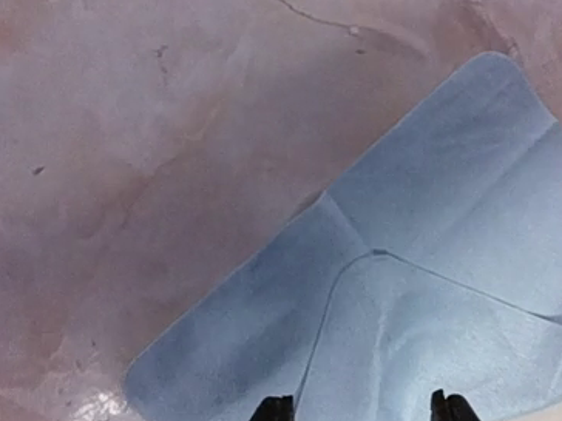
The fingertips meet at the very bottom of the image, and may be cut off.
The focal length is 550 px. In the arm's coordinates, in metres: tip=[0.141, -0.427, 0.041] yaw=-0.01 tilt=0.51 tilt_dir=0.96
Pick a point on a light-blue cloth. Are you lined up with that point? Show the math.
Light-blue cloth: pixel (463, 264)
Where the gripper would land: (315, 345)
Gap right in the image ≈ 0.041 m
Gap up in the image ≈ 0.017 m
Image right, in the arm's axes = (cos(yaw), sin(yaw)) = (cos(-0.01), sin(-0.01)) = (1.000, -0.010)
Image up, in the arm's axes = (-sin(yaw), cos(yaw)) = (0.010, 1.000)
Move = gap right * image right + gap up * image up = 0.041 * (1.000, -0.010) + 0.017 * (0.010, 1.000) = (0.041, 0.017) m
New position = tip + move = (0.141, -0.427) + (0.041, 0.017) = (0.182, -0.410) m
Distance to move = sqrt(0.041^2 + 0.017^2) = 0.044 m
Lined up (within 0.02 m)? 0.044 >= 0.02, so no
